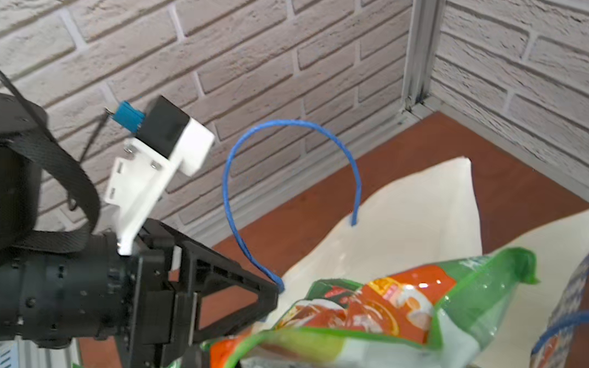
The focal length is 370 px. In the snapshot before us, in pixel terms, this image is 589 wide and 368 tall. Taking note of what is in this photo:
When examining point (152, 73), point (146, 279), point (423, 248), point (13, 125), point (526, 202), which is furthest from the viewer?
point (526, 202)

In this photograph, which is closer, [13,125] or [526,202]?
[13,125]

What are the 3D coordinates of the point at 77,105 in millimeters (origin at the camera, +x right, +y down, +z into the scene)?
(-268, -91, 409)

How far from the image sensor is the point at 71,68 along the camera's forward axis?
0.381m

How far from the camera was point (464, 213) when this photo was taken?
11.64 inches

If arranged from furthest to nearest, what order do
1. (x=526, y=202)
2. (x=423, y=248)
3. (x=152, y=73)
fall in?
(x=526, y=202) > (x=152, y=73) > (x=423, y=248)

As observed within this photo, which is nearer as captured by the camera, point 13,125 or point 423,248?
point 13,125

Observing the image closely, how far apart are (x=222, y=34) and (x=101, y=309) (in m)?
0.376

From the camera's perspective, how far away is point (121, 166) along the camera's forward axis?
0.756 ft

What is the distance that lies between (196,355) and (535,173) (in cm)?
65.6

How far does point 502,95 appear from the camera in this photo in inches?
26.03

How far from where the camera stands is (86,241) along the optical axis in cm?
19.6

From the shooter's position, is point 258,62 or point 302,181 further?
point 302,181

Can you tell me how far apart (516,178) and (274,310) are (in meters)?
0.495

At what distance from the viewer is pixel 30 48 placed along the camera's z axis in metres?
0.344

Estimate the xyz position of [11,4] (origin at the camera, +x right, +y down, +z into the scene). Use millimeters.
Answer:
(-283, -169, 311)

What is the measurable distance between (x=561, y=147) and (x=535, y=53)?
133 millimetres

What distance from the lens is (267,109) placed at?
601 millimetres

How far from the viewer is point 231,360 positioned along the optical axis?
8.6cm

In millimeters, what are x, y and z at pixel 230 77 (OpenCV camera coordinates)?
(-94, -144, 521)

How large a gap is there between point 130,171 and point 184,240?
0.055 m

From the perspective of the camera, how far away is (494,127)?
701 mm

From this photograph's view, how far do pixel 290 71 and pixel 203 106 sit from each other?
0.496ft
